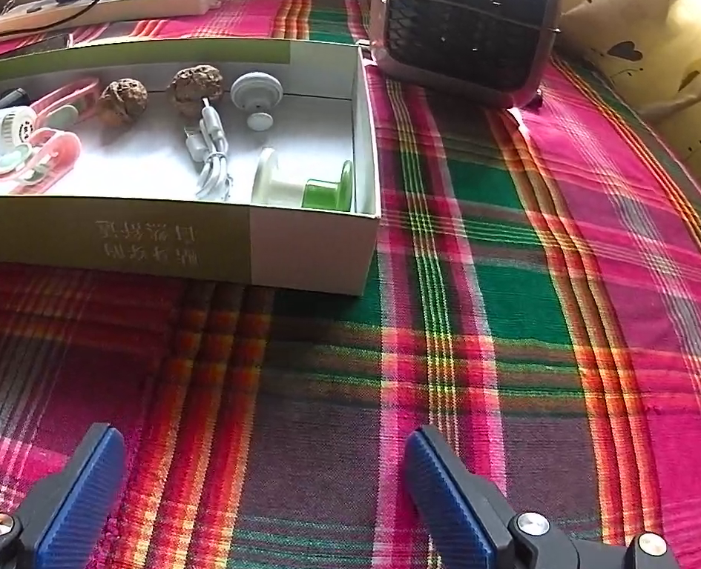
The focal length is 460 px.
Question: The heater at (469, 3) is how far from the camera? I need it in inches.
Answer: ~9.0 in

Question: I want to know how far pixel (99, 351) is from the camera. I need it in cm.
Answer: ~12.6 cm

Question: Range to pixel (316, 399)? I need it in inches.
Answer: ~5.1 in

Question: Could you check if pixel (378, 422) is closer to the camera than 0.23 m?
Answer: yes

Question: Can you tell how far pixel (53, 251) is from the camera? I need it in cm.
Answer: ~13.6 cm

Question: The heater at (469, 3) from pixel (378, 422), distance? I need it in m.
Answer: ~0.237 m

